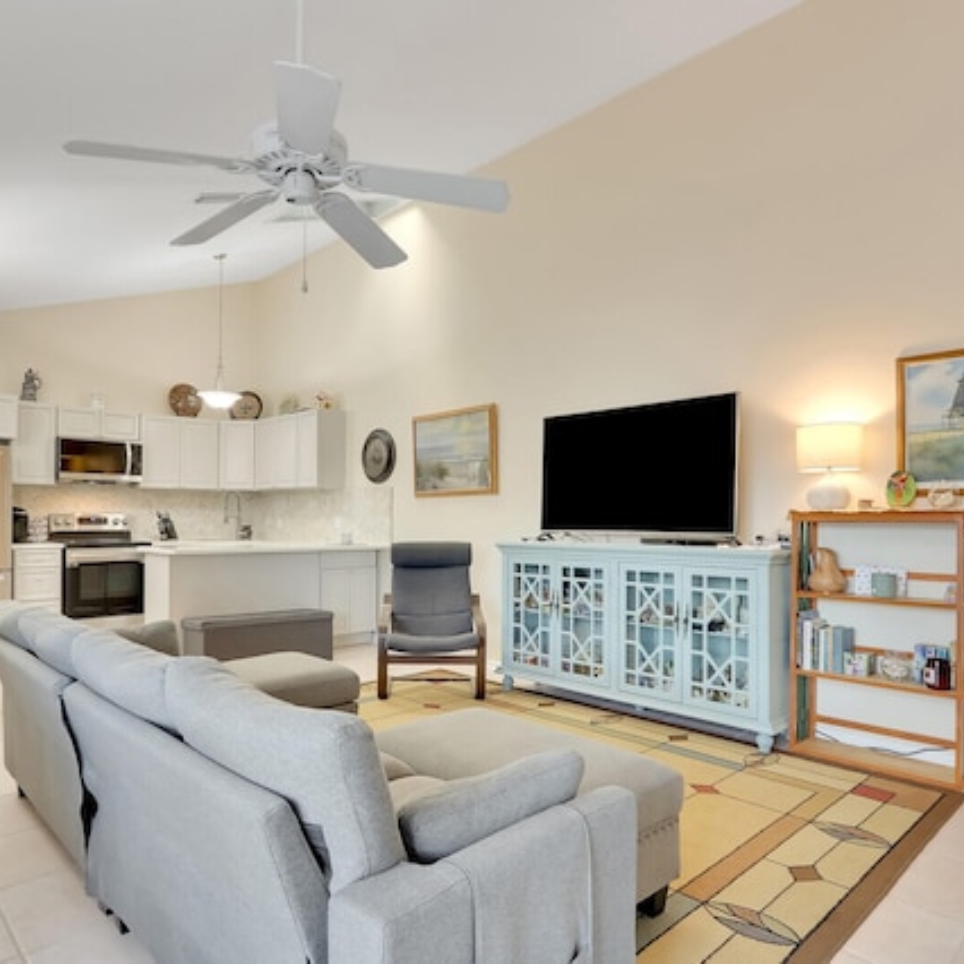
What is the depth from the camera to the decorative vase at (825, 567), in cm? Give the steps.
Edge pixels: (827, 547), (827, 594)
Physical size across the line of sight ≈ 23.1 cm
Apparent size = 594 - 547 = 47 px
Focal length ≈ 770 px
Distance = focal length · physical size / apparent size = 770 · 23.1 / 47 = 378.4 cm
